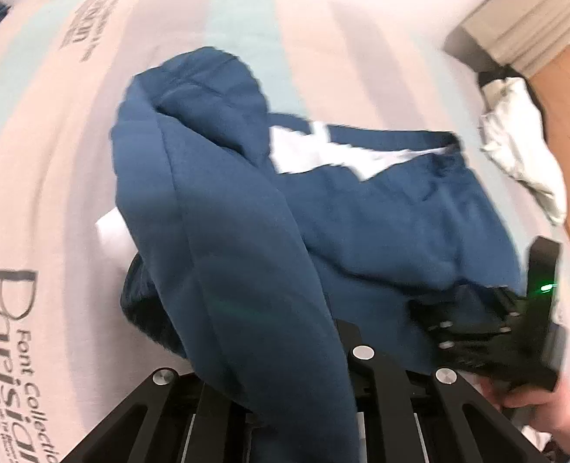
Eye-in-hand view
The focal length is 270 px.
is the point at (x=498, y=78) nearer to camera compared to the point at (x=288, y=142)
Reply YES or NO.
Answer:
NO
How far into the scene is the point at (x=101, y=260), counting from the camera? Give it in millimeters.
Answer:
around 183 mm
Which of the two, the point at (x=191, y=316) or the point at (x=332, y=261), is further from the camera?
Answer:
the point at (x=332, y=261)
